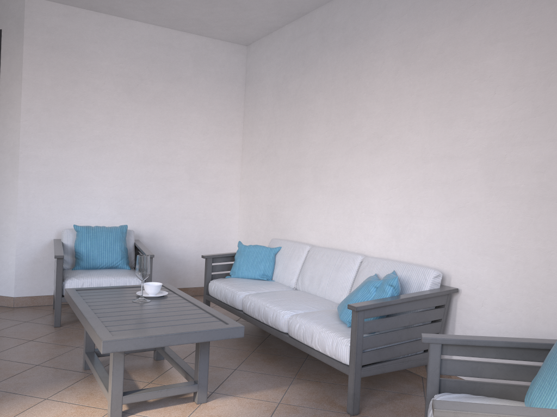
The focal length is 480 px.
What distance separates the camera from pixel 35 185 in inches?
179

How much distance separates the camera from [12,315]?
4252 mm

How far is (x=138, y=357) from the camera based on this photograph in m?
3.34

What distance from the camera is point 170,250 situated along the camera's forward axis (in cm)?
526

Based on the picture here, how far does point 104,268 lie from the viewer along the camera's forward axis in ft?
14.5

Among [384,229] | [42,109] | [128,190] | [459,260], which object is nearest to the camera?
[459,260]

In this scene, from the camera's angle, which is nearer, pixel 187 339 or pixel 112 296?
pixel 187 339

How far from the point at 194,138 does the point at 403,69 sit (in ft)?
8.64

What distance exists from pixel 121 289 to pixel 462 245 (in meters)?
2.26

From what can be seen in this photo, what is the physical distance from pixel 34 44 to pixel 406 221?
3.74 meters

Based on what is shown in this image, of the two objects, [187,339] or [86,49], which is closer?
[187,339]

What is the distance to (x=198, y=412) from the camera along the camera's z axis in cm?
253

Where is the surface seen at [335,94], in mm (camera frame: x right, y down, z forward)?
(488, -978, 4139)

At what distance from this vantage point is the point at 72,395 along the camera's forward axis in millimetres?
2674

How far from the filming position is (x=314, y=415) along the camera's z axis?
8.44 ft

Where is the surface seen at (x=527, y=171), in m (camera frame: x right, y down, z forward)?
(1.36, -0.20, 2.64)

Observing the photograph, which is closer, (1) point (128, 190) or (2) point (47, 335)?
(2) point (47, 335)

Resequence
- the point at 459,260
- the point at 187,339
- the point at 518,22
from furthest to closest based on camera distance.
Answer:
the point at 459,260, the point at 518,22, the point at 187,339

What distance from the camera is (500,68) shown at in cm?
279

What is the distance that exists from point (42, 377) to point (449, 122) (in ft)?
9.75

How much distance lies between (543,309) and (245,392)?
1.70 metres

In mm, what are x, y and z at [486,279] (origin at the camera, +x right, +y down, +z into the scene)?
(1220, 419, 2829)

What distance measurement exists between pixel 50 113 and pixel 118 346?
3205 mm
